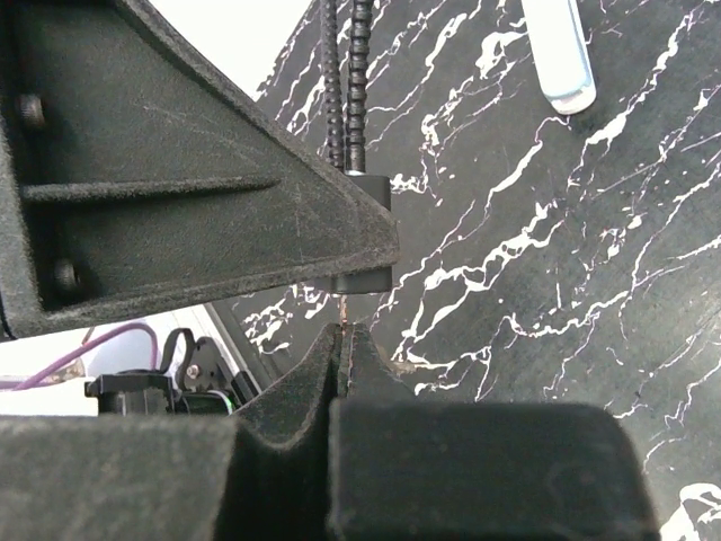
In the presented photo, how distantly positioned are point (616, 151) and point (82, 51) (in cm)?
32.5

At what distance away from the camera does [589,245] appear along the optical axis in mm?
323

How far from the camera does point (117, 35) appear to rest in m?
0.095

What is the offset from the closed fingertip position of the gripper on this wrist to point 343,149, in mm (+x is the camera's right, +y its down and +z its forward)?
(-1, -57, 5)

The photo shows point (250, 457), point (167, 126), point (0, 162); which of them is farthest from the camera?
point (167, 126)

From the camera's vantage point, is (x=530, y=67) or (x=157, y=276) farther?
(x=530, y=67)

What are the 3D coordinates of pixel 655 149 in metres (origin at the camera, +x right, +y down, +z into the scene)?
(0.190, -0.078, 0.310)

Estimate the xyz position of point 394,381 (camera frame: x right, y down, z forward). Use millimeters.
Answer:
(7, 22, 95)

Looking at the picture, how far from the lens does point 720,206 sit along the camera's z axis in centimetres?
28.2

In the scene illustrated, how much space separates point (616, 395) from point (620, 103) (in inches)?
7.68

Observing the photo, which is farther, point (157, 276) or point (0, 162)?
point (157, 276)

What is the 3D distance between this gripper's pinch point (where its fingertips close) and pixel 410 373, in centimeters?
24.9

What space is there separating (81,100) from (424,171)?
344 millimetres

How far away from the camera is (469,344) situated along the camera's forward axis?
361 millimetres

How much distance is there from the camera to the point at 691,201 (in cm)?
29.2

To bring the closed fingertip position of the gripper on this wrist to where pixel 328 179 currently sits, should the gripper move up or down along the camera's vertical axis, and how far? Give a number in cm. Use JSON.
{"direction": "up", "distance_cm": 4.0}

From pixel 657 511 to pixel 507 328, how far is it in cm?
13.8

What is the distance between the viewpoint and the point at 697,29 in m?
0.308

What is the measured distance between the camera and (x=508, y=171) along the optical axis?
36.9 cm

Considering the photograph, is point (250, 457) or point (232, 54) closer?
point (250, 457)

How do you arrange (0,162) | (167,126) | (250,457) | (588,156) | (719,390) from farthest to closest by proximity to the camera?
(588,156) > (719,390) > (167,126) > (0,162) > (250,457)

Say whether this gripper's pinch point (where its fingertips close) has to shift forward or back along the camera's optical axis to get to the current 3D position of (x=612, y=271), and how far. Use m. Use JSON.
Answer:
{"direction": "forward", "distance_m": 0.162}

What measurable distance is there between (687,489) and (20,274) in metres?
0.325

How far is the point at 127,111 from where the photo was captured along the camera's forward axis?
0.097m

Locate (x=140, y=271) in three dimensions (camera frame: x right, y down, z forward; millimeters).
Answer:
(-45, 0, 99)

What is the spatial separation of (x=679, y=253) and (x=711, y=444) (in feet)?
0.362

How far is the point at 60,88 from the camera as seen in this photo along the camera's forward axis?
92mm
